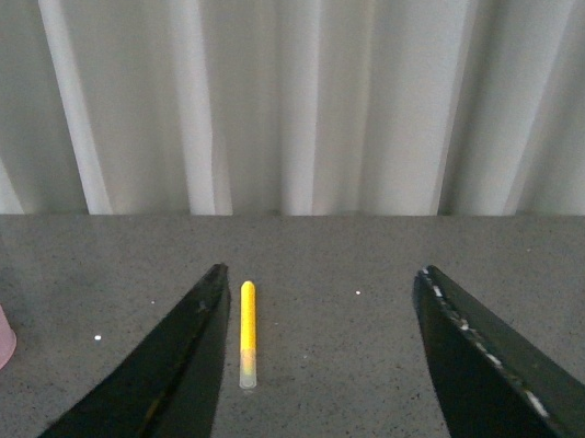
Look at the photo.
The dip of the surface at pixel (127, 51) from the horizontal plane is 87 deg.
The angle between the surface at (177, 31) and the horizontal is 90 deg.
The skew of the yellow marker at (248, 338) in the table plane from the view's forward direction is 6 deg.
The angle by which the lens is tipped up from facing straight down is 57 deg.
